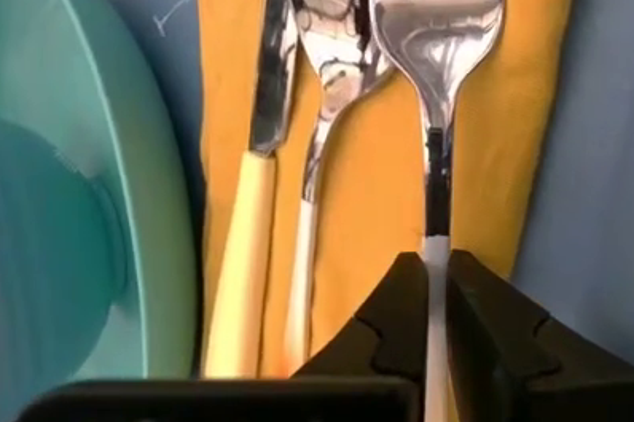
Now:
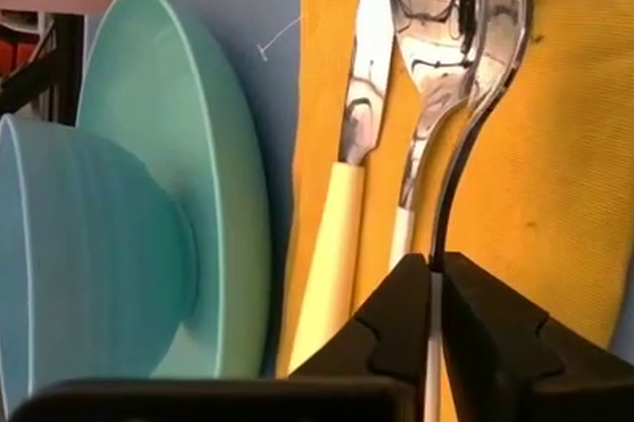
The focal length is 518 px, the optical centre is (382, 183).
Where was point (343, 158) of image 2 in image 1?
[253, 147]
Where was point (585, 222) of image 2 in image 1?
[475, 229]
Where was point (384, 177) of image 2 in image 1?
[291, 171]
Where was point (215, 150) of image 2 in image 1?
[117, 143]
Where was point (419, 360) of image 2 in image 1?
on the gripper
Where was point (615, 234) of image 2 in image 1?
[501, 243]
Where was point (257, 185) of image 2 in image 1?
[168, 173]
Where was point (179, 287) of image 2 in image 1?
[102, 272]
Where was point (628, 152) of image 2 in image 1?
[511, 165]
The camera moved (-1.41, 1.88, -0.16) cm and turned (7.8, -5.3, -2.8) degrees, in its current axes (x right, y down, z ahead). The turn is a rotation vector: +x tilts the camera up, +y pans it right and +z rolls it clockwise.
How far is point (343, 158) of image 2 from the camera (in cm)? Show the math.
In image 1: (253, 147)
Lens distortion: small
Corrected for the turn = (253, 147) rotated by (-7.8, 5.3, 2.8) degrees = (303, 213)
Parallax in y = 213 - 158 = 55 px
Pixels from centre = 213 - 183 = 30 px
Depth = (focal length * move down - pixels from centre * move ahead) / parallax = (518 * 1.88 - 30 * (-0.16)) / 55 = (973.84 - (-4.8)) / 55 = 978.64 / 55 = 17.8 cm
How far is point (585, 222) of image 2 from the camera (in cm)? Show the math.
In image 1: (475, 229)
Lens distortion: small
Corrected for the turn = (475, 229) rotated by (-7.8, 5.3, 2.8) degrees = (524, 309)
Parallax in y = 309 - 222 = 87 px
Pixels from centre = 309 - 183 = 126 px
Depth = (focal length * move down - pixels from centre * move ahead) / parallax = (518 * 1.88 - 126 * (-0.16)) / 87 = (973.84 - (-20.16)) / 87 = 994 / 87 = 11.4 cm
